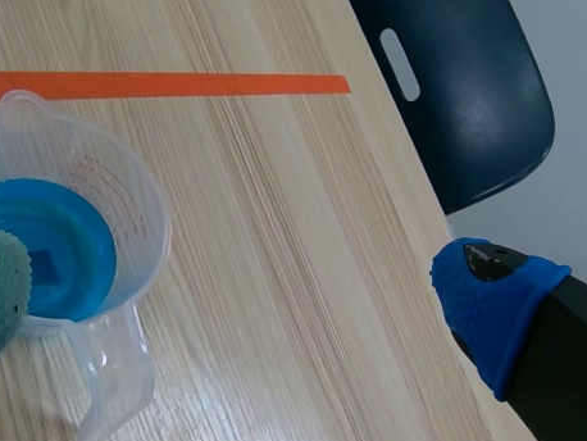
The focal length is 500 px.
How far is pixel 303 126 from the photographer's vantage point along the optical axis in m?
0.444

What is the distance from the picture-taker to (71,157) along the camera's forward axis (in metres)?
0.235

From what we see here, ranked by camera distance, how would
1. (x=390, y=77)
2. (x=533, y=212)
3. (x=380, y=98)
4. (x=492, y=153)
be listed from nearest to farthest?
(x=380, y=98) → (x=492, y=153) → (x=390, y=77) → (x=533, y=212)

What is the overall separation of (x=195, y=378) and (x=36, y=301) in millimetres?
104

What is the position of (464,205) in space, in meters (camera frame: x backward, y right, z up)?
(-0.619, 0.208, 0.018)

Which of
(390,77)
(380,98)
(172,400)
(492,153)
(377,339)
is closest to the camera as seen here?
(172,400)

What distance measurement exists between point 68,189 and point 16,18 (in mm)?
142

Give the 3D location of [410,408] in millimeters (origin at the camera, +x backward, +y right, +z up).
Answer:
(-403, 95, -153)

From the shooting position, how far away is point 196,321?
318mm

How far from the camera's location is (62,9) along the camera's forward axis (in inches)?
13.33

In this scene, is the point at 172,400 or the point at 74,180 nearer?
the point at 74,180

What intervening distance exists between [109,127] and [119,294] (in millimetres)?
142

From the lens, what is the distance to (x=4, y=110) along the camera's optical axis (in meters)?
0.203

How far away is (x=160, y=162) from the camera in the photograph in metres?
0.343

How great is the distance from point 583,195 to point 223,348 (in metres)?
1.261

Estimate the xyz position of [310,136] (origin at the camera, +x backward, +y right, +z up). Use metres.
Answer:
(-0.445, 0.015, 0.073)

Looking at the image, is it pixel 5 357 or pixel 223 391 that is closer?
pixel 5 357

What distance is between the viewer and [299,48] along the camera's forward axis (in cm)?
47.9

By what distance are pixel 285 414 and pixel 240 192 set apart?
161 millimetres

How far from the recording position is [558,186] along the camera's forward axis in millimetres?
1302

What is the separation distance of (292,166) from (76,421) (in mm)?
250

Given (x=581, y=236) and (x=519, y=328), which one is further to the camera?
(x=581, y=236)

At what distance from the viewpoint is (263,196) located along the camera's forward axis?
0.388 metres
